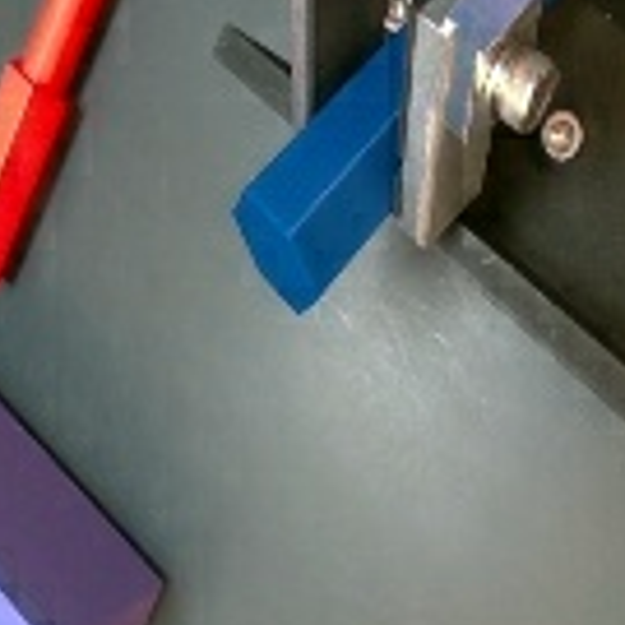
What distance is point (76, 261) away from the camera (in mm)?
245

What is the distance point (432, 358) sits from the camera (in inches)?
8.08

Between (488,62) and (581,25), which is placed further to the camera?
(581,25)

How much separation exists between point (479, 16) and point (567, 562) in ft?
0.415

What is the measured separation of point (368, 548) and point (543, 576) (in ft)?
0.164

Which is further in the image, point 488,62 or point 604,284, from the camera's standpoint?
point 604,284

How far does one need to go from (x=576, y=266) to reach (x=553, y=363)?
0.022 m

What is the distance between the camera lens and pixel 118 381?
0.791 feet

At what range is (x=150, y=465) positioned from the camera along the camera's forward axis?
23.8 centimetres

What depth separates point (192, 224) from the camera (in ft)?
0.754

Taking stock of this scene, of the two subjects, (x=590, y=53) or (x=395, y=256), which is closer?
(x=590, y=53)

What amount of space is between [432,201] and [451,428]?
8.0cm

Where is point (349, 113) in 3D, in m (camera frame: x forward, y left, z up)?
(0.146, -0.008, 0.030)

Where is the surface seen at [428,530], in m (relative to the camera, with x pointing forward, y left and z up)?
(0.207, -0.033, -0.047)

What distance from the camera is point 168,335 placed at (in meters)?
0.234

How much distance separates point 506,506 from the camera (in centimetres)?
20.0

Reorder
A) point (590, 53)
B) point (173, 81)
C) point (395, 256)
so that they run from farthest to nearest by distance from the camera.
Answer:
1. point (173, 81)
2. point (395, 256)
3. point (590, 53)

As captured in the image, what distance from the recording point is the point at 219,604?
231 mm

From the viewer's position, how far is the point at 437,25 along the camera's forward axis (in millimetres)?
113

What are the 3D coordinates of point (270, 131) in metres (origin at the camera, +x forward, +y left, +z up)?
(0.220, 0.012, 0.041)

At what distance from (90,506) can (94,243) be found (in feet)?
0.213

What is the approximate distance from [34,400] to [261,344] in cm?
8.7

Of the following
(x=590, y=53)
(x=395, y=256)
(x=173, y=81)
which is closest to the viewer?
(x=590, y=53)
